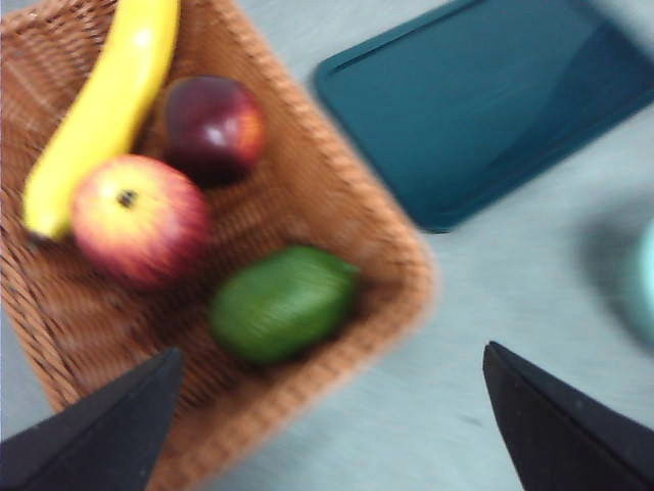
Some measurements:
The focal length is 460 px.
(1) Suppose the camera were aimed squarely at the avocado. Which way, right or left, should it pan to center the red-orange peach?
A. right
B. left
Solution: B
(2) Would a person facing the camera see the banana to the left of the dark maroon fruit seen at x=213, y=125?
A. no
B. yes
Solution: A
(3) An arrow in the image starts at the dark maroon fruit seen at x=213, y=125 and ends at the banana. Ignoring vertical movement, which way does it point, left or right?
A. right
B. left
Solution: B
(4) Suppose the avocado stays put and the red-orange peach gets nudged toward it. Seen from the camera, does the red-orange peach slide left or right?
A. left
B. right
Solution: B
